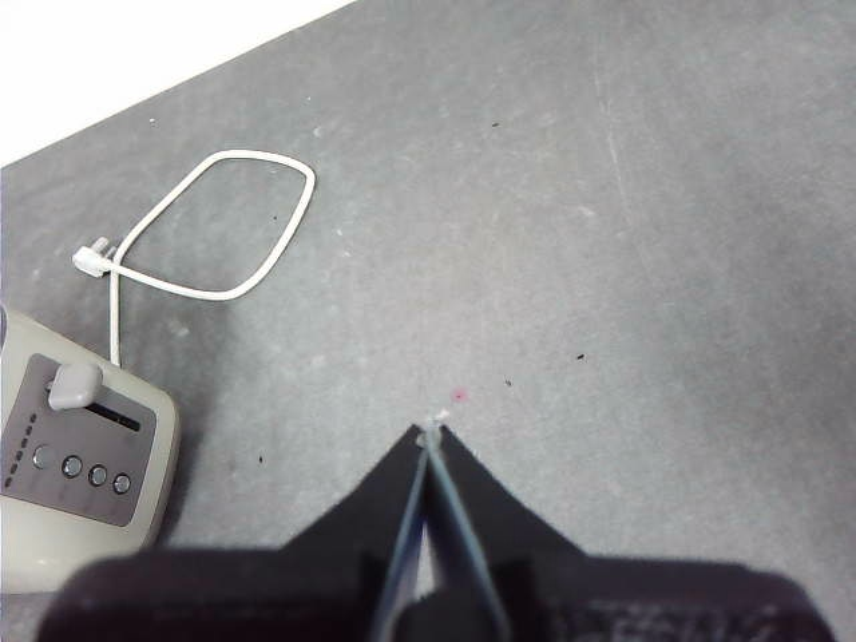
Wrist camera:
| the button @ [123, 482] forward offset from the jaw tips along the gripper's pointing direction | 8.6 in. |
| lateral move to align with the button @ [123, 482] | Left by 8.1 in. |
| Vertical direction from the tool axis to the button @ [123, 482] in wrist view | Down. |
